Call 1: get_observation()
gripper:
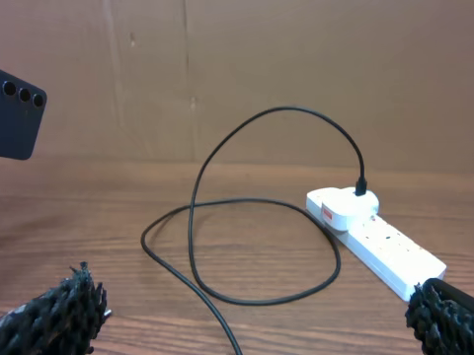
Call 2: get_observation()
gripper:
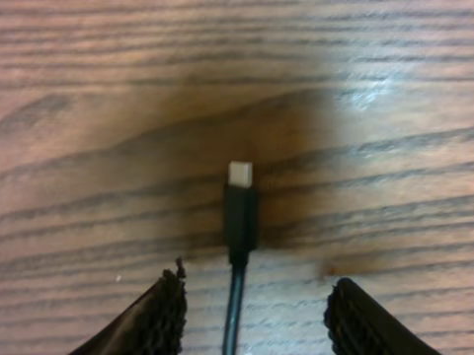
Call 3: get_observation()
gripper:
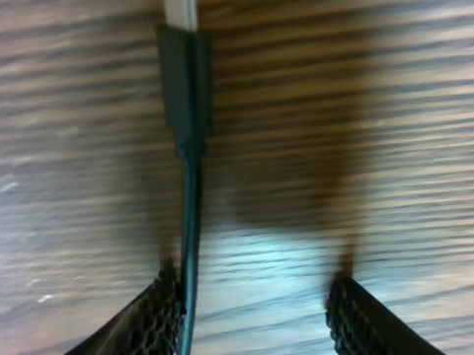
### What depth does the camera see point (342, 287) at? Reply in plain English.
8.9 cm from the camera.

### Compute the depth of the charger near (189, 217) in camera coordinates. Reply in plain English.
Its depth is about 8.6 cm.

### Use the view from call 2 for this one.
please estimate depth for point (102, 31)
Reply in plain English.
About 10.2 cm.

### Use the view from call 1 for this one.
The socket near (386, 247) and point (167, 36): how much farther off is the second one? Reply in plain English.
Around 22.0 cm, I think.

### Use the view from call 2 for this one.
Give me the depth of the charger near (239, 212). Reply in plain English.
Maybe 10.2 cm.

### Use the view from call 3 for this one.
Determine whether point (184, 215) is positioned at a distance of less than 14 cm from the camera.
yes

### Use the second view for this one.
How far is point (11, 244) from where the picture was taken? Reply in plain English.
Roughly 12.1 cm from the viewpoint.

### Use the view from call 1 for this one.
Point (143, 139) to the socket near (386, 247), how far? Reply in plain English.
Close to 49.2 cm.

